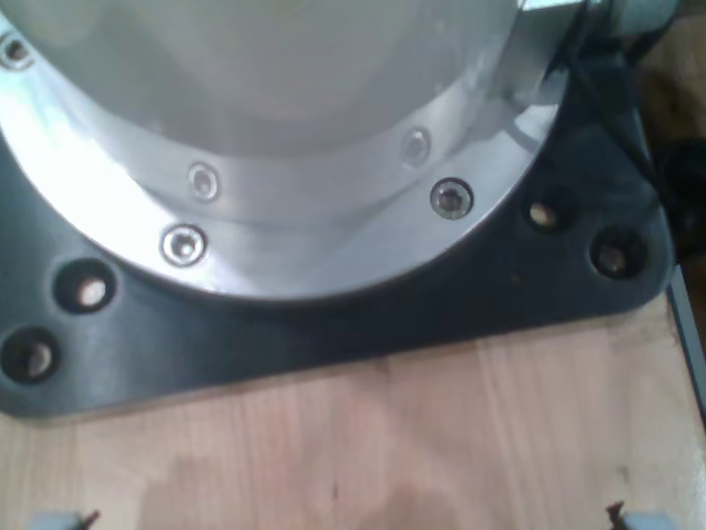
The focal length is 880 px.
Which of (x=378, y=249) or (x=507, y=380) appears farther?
(x=507, y=380)

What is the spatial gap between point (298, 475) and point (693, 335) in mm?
689

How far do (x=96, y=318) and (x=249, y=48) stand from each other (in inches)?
4.35

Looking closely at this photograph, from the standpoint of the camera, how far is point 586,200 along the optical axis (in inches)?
7.47

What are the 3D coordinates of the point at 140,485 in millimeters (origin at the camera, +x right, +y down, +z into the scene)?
(-43, 45, 180)

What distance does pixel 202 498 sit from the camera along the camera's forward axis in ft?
0.59

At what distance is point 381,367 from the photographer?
186 millimetres

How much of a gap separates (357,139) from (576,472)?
0.10 m

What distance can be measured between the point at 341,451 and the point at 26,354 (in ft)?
0.22

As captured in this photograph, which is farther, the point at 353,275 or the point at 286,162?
the point at 353,275

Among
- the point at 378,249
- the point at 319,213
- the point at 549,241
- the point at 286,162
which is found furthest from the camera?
the point at 549,241

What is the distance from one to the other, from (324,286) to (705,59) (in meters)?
0.95

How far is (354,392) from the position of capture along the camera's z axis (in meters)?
0.18

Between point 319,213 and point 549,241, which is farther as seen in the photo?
point 549,241

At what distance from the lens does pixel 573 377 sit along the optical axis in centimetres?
18.6

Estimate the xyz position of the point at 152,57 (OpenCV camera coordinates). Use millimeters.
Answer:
(-19, -20, 87)

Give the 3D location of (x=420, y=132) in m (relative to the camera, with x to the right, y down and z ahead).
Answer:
(0.009, -0.017, 0.115)

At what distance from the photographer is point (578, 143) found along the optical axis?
0.17m

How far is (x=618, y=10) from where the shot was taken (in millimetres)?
149

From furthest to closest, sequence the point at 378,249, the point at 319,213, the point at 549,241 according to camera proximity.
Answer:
the point at 549,241 > the point at 378,249 > the point at 319,213

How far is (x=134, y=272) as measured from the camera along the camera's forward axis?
6.73 inches

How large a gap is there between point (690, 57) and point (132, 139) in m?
1.00

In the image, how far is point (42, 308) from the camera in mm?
182
